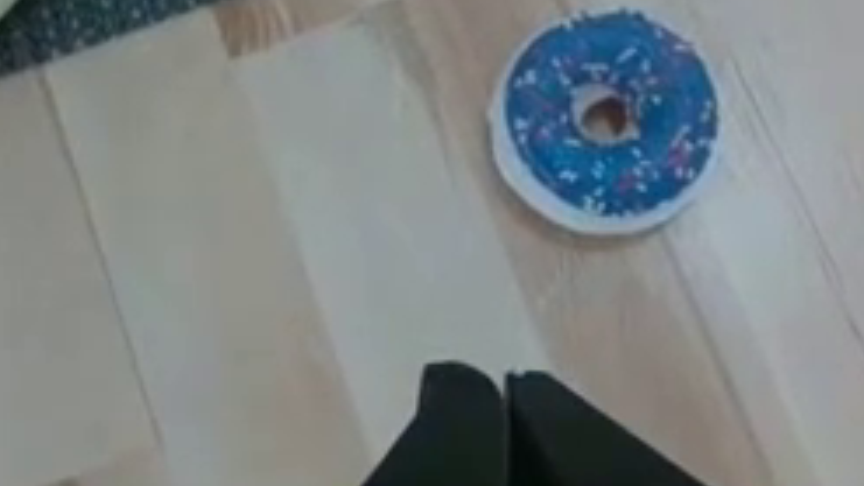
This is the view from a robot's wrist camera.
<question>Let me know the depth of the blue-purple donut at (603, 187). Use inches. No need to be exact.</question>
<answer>9</answer>
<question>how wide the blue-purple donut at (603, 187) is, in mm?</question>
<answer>47</answer>
